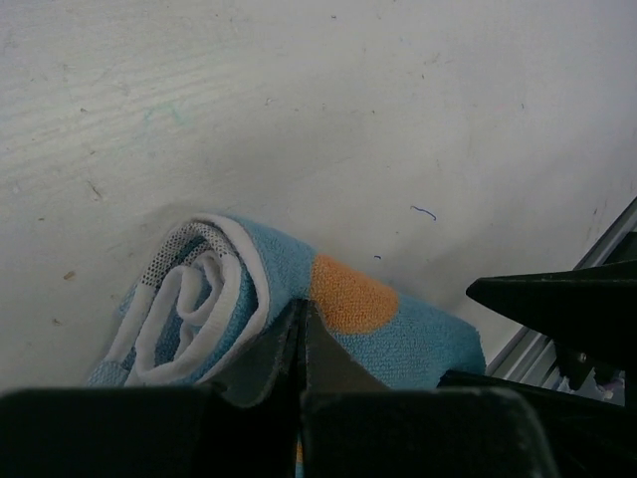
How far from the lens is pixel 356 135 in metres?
0.20

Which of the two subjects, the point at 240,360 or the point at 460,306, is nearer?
the point at 240,360

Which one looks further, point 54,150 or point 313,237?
point 313,237

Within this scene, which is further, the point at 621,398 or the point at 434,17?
the point at 621,398

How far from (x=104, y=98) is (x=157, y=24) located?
34mm

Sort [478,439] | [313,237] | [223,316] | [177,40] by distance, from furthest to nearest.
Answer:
[313,237]
[177,40]
[223,316]
[478,439]

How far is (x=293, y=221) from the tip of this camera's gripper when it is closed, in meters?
0.05

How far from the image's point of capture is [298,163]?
0.585ft

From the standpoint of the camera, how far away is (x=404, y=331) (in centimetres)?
16.0

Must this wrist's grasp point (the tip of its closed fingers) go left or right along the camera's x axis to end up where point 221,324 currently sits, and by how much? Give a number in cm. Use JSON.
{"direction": "left", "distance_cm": 2.3}

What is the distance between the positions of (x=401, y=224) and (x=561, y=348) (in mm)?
230

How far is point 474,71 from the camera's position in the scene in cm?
25.1

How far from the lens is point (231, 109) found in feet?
0.52

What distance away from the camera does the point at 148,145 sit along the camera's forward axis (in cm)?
14.0

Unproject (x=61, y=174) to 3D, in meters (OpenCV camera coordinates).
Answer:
(-0.086, -0.022, 0.126)

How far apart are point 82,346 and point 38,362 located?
0.01 meters

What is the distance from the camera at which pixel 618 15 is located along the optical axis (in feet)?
1.25

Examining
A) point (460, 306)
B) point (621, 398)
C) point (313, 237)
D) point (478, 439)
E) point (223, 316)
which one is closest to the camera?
point (478, 439)

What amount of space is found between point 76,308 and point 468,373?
153 millimetres

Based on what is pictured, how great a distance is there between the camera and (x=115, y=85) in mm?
133

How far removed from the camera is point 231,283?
0.12 meters

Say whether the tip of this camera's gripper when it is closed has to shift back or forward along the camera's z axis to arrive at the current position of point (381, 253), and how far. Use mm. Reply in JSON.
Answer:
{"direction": "forward", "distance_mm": 65}

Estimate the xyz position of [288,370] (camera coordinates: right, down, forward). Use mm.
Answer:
(-8, 28, 84)

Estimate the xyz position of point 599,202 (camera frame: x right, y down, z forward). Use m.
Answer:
(0.275, -0.040, 0.385)

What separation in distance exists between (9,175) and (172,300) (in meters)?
0.06

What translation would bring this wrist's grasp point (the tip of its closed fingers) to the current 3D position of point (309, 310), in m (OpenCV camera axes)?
(0.003, -0.001, -0.016)

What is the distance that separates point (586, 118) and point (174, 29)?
367mm
